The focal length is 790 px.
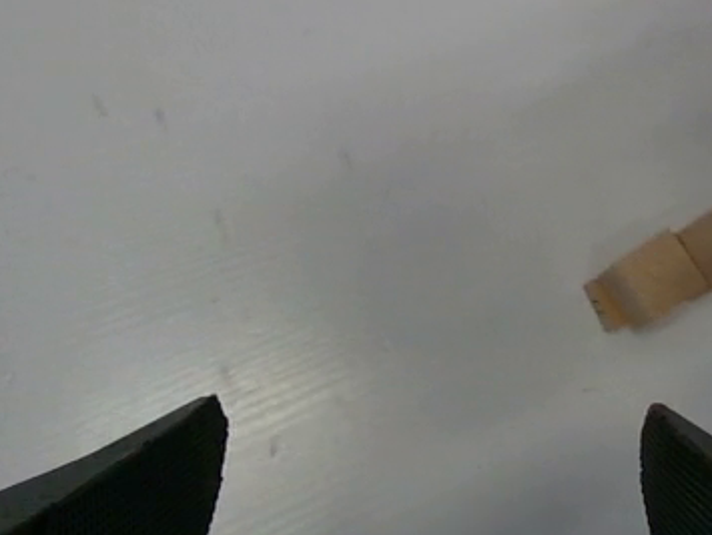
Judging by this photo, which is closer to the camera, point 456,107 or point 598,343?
point 598,343

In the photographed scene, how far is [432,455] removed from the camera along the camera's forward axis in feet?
1.120

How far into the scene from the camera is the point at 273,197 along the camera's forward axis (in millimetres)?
370

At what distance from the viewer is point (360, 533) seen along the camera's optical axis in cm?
33.5

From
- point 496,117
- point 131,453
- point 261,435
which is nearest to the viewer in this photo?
point 131,453

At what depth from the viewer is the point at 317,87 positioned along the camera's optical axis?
0.383m

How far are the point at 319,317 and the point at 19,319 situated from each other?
0.130 m

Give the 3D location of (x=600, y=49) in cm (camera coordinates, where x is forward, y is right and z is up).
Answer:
(38.5, 12.2, 10.9)

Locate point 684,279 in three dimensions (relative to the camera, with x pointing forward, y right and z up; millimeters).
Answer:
(313, 137, -5)

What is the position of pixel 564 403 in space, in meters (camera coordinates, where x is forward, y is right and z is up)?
(0.345, 0.095, -0.062)

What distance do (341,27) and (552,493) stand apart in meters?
0.241

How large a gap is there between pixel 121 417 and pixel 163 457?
0.238 m

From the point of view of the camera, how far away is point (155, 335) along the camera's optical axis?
1.171ft

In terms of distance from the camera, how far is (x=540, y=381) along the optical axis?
0.348m

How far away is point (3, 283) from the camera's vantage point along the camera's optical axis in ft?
1.193

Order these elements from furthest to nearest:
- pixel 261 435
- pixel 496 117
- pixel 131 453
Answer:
pixel 496 117 > pixel 261 435 > pixel 131 453

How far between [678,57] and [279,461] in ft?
0.904

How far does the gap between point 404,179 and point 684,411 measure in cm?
16.9

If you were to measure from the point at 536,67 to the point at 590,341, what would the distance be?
137 mm

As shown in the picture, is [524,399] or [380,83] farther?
[380,83]

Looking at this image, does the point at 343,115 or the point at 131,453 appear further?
the point at 343,115

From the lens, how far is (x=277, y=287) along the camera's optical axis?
1.183 ft

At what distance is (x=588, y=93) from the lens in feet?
1.246
